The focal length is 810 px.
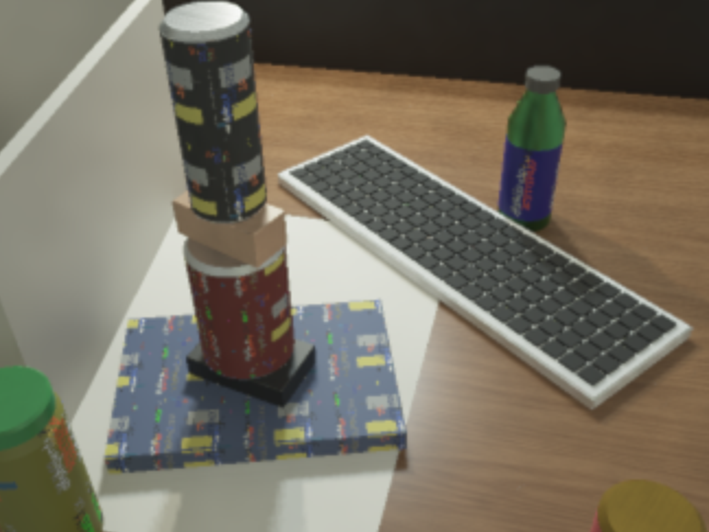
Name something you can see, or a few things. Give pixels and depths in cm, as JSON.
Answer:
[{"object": "box", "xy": [235, 237], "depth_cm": 54.2}, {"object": "bottle", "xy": [532, 152], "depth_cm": 76.6}]

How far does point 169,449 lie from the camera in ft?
1.94

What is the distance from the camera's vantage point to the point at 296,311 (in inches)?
27.85

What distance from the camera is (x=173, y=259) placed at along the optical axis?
80.0 centimetres

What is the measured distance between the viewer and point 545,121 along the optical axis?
0.75m

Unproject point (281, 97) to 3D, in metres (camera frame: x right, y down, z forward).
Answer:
(-0.098, -0.223, 1.070)

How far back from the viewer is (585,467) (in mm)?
596

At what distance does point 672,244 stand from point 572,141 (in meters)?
0.21

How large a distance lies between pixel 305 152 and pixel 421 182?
0.534 feet

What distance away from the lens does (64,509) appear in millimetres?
502

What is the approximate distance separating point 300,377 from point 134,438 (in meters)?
0.14

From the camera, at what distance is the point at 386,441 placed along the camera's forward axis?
603mm

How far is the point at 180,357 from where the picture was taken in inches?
26.18

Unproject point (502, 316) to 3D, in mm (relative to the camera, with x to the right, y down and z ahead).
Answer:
(128, 44, 701)

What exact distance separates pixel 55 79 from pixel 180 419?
421mm
